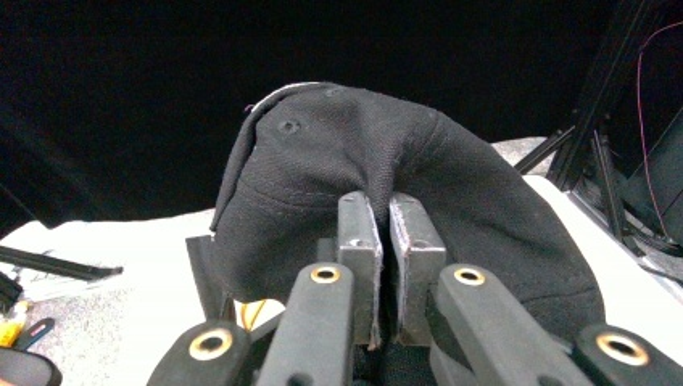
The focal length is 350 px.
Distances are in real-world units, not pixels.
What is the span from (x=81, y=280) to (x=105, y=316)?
0.669 feet

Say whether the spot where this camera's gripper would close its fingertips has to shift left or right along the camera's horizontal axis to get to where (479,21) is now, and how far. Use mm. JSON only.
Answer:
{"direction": "right", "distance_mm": 395}

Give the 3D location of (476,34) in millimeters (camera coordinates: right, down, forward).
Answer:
(404, -474, 1043)

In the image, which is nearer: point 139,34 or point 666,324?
point 666,324

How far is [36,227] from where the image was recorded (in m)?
1.201

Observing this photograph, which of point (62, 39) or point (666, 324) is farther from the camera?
point (62, 39)

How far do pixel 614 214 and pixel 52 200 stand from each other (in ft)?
6.298

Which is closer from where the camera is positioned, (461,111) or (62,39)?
(62,39)

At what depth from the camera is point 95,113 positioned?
0.934 metres

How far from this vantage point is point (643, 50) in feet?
3.532

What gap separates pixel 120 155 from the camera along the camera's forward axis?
103.4 centimetres

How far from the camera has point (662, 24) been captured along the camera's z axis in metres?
1.016

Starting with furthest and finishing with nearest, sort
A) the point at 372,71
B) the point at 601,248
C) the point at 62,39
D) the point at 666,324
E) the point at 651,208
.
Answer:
the point at 651,208, the point at 372,71, the point at 62,39, the point at 601,248, the point at 666,324

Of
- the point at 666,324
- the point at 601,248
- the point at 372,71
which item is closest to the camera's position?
the point at 666,324

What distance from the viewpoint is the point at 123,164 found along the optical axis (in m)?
1.058

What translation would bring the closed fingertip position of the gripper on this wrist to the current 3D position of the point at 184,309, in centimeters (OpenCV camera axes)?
(-19.6, 13.4, 30.5)

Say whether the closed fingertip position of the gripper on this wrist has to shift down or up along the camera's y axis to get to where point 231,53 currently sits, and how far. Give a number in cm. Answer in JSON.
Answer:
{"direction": "up", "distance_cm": 36.8}

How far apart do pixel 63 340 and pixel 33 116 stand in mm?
681

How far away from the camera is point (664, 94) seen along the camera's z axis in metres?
1.063

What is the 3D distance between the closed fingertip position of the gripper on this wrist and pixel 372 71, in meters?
1.003

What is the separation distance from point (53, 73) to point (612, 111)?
66.53 inches

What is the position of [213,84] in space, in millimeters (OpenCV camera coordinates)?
(-346, -294, 948)

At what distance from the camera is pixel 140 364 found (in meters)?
0.375

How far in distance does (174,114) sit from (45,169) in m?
0.437

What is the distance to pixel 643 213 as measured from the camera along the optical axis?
1.227 metres

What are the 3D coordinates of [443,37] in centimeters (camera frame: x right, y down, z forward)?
(30.2, -45.6, 102.5)

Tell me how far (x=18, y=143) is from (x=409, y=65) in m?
1.131
